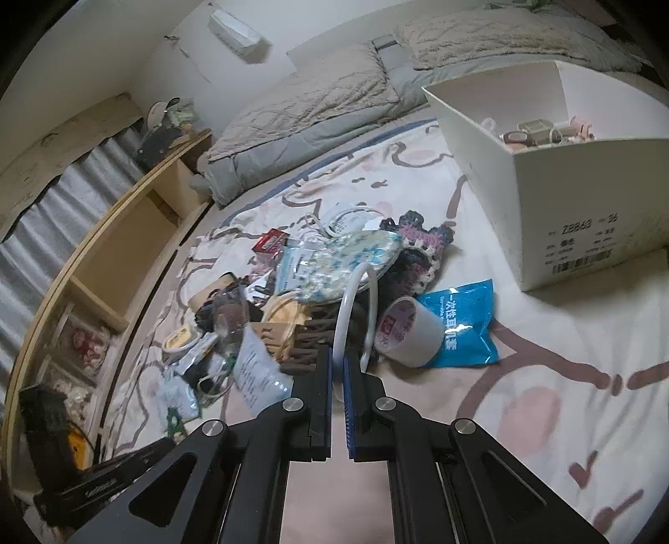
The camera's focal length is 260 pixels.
(1) What's the camera depth reading for the spot at pixel (527, 445)? Use cm.
Solution: 9.9
(2) The spot at pixel (122, 361) closer than 90cm to the lens? (Y/N)
Solution: Y
(3) Are the camera and the spot at pixel (274, 288) separated by more than 80cm? (Y/N)
Solution: N
(4) Which is farther out, the spot at pixel (135, 381) or the spot at pixel (301, 495)?
Solution: spot at pixel (135, 381)
(5) Determine whether the spot at pixel (210, 173) is positioned farther from the camera than the spot at pixel (412, 142). (Y/N)
Solution: Y
